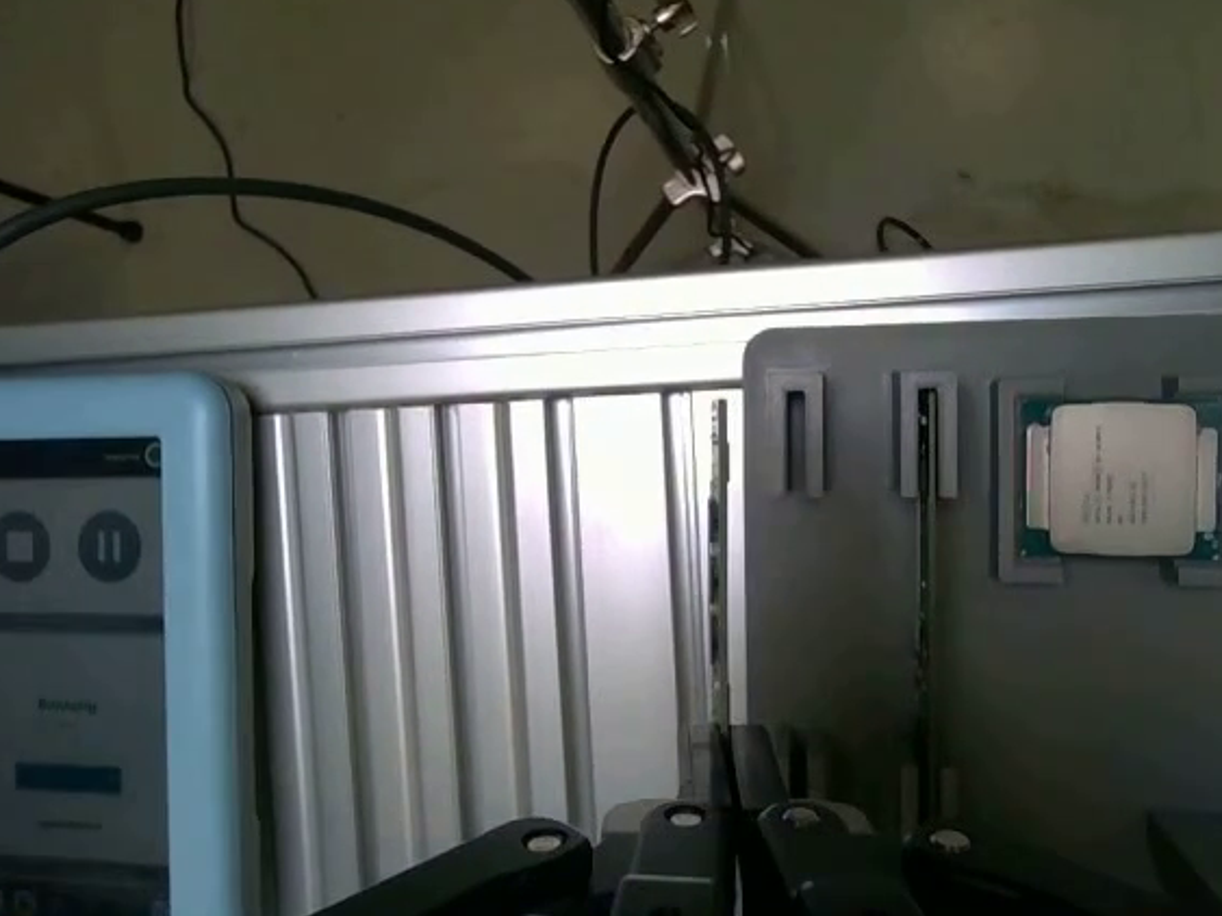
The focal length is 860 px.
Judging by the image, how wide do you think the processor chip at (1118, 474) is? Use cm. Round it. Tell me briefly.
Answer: For the processor chip at (1118, 474), the width is 4 cm.
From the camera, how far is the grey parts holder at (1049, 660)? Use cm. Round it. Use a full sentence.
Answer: The distance between the lens and the grey parts holder at (1049, 660) is 25 cm.
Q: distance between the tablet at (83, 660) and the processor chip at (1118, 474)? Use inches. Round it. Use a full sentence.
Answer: The straight-line distance between the tablet at (83, 660) and the processor chip at (1118, 474) is 13 in.
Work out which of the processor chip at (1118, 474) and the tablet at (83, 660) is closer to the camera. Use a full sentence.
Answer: Between the processor chip at (1118, 474) and the tablet at (83, 660), the one that comes first in depth is the processor chip.
